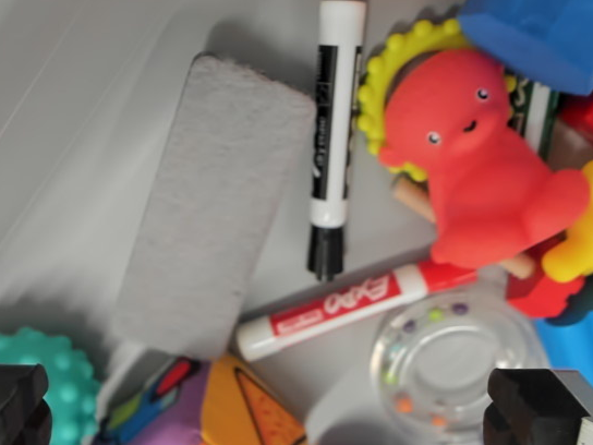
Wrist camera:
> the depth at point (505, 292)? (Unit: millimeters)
Approximately 275 millimeters.
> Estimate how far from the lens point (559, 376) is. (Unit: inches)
Somewhere near 4.1 inches.
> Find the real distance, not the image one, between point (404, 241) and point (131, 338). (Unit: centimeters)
It's about 13.5 centimeters.
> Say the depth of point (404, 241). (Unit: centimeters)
Around 26.8 centimeters.
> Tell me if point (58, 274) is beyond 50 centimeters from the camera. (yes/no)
No
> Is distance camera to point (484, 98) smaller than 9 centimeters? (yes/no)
No
